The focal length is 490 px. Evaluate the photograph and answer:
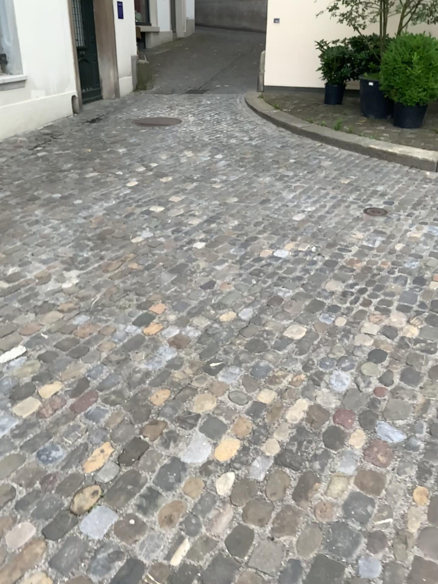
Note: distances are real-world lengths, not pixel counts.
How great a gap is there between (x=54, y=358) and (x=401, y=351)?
1.62 metres

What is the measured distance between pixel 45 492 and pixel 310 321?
58.1 inches

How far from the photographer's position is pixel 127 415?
1.93m

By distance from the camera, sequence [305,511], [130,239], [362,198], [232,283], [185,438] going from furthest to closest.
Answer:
[362,198] → [130,239] → [232,283] → [185,438] → [305,511]

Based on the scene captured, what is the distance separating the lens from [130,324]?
2.48 meters

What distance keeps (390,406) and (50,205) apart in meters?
3.10

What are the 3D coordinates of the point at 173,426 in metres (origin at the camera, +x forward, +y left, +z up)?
(1.88, 0.17, -0.54)

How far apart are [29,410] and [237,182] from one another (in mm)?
3075

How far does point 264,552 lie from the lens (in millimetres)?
1435

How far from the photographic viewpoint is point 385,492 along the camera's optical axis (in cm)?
163

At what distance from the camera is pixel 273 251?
128 inches

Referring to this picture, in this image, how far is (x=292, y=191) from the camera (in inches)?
168

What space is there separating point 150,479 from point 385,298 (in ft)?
5.50

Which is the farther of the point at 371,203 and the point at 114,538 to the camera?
the point at 371,203

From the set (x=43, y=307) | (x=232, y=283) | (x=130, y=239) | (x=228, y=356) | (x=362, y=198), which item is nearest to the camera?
(x=228, y=356)

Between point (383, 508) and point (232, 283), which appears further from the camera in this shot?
point (232, 283)

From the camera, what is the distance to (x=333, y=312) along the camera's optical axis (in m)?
2.60

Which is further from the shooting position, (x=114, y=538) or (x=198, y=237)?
(x=198, y=237)

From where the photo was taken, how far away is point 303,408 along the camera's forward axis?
77.7 inches

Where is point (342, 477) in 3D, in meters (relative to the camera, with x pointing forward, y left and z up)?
(1.68, -0.43, -0.66)

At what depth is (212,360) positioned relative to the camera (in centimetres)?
224

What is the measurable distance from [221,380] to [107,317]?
758 millimetres

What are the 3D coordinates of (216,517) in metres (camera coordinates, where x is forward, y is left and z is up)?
(1.54, 0.00, -0.73)
